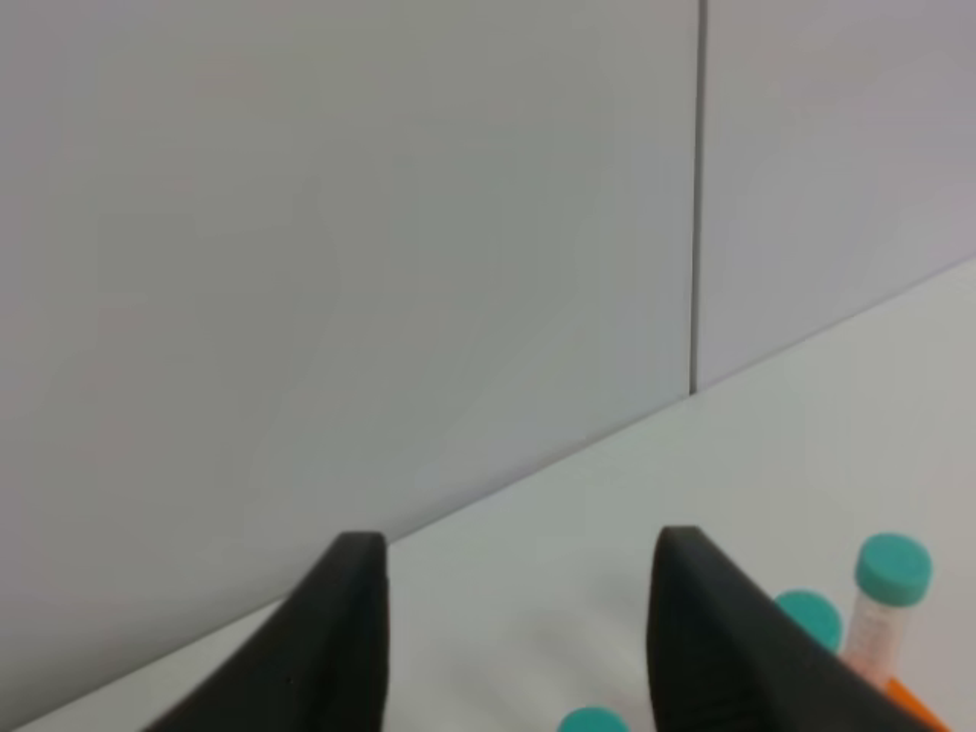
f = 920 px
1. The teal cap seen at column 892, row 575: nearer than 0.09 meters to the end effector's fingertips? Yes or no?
No
